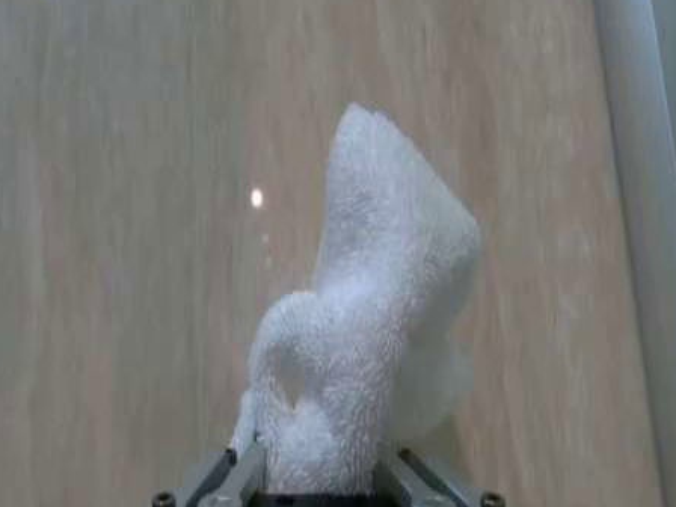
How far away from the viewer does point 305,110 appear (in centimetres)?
32.4

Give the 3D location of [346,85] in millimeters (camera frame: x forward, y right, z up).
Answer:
(328, 4, 83)

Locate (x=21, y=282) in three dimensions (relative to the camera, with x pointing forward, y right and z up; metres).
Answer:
(0.293, -0.203, -0.014)

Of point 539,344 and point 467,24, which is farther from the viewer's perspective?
point 467,24

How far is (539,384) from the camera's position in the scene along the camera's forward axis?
299 mm

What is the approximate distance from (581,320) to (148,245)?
0.267 metres

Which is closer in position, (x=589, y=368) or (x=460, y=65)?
(x=589, y=368)

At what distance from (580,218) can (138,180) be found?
278 millimetres

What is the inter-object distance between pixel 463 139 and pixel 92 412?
26.5cm

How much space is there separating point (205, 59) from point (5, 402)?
0.209 meters

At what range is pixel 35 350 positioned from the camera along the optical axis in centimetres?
28.7

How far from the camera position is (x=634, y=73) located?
0.270 metres

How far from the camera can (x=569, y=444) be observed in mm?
292

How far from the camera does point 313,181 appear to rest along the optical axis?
1.036 ft

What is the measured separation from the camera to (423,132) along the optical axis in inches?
12.79

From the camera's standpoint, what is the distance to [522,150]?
0.324 metres

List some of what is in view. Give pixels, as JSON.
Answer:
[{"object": "towel", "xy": [364, 338]}]
